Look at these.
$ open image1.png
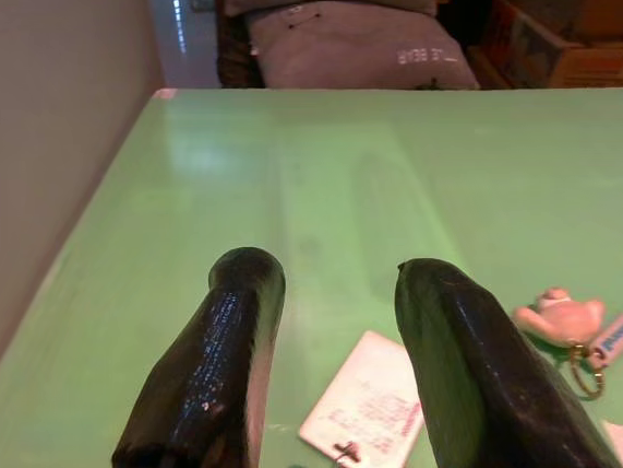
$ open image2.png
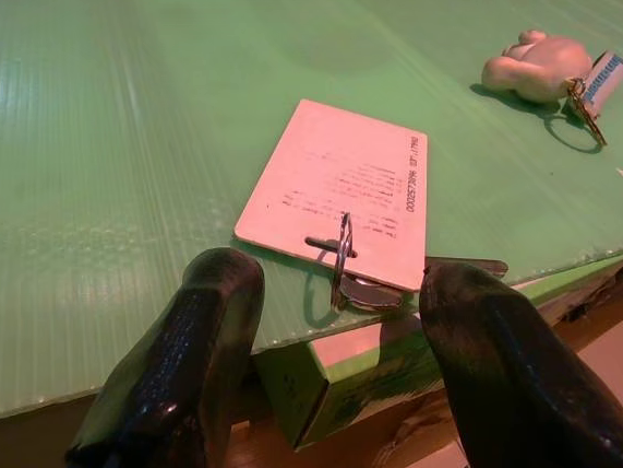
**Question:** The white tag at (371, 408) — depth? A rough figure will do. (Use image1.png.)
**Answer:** Depth: 250 mm.

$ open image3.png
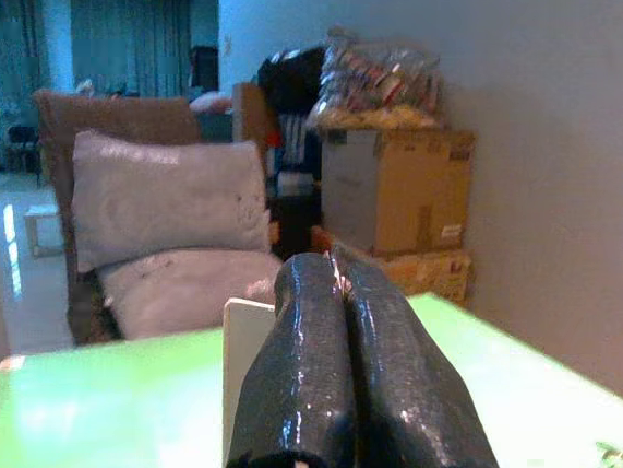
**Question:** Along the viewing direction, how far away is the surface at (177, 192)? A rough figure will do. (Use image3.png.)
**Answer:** Maybe 905 mm.

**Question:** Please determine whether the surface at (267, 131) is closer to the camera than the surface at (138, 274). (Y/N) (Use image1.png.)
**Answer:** N.

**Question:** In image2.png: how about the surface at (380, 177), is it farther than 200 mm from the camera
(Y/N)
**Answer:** N.

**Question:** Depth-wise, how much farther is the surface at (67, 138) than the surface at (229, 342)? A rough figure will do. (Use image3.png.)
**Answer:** The surface at (67, 138) is 740 mm farther back.

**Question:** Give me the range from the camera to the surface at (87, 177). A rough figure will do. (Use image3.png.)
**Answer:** Around 841 mm.

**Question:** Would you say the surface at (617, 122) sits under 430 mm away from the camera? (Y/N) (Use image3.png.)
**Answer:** N.

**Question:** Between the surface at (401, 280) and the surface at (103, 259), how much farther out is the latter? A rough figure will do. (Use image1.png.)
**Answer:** The surface at (103, 259) sits 238 mm further back.

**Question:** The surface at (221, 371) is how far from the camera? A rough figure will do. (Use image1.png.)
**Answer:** I'd estimate 62 mm.

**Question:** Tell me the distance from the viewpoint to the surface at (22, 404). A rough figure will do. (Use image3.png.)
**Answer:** Its depth is about 454 mm.

